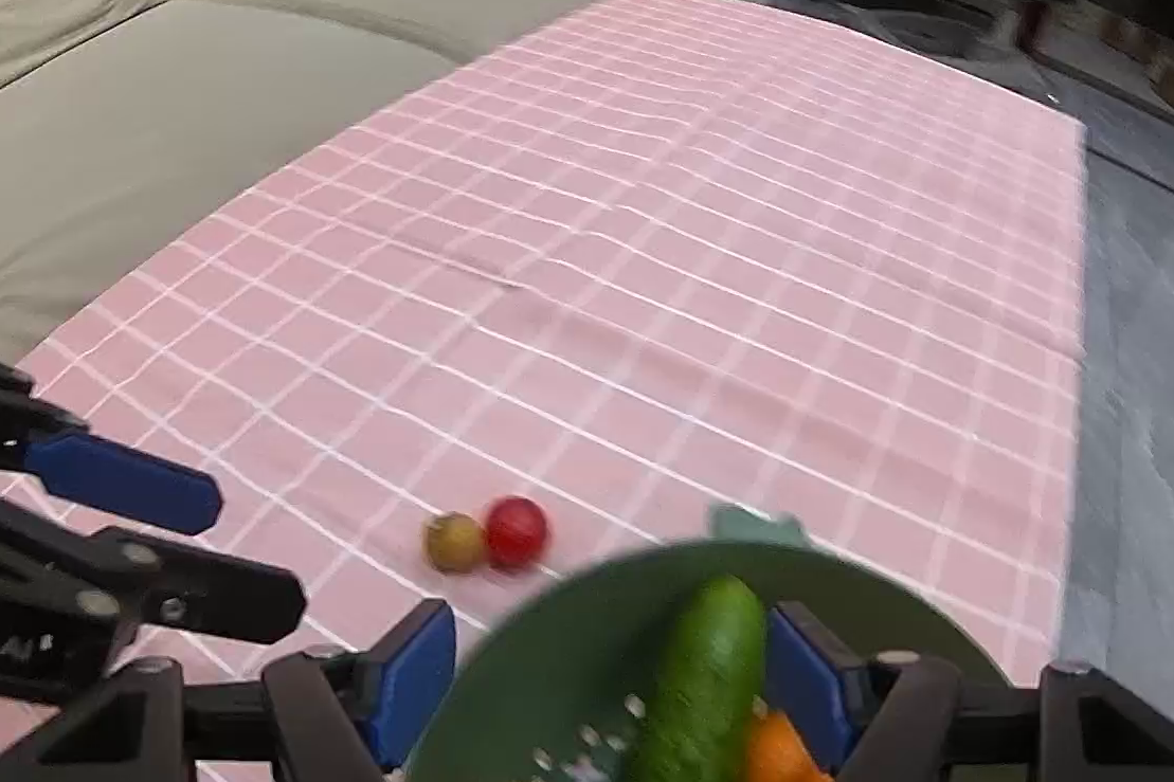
Input: For a vector drawn from the yellow-green fruit at (456, 548) to the cucumber in image coordinates, does its horizontal component point right or left?
Options: left | right
Output: right
Input: If I poke the left side of the cucumber, as seen in the image, does it move closer to the yellow-green fruit at (456, 548)?
Options: yes | no
Output: no
Input: Suppose you tipped the photo onto its side so its top edge faced right. Which of the cucumber or the yellow-green fruit at (456, 548) would sit nearer the right edge?
Options: the cucumber | the yellow-green fruit
Output: the yellow-green fruit
Input: A caption banner slides in from one edge of the photo. From which edge, top or bottom, must it come to cover the small red fruit at (516, 529) before the cucumber?
Options: bottom | top
Output: top
